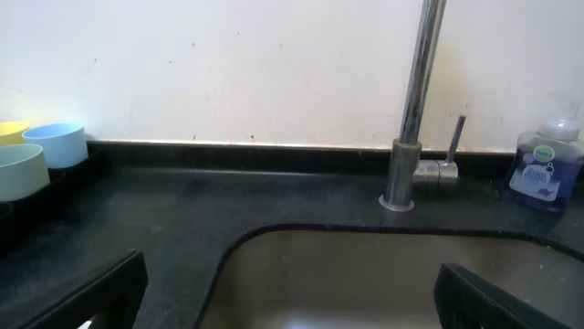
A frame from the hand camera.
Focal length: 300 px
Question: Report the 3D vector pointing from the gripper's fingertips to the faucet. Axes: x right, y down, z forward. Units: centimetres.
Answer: (15.6, -3.1, 28.9)

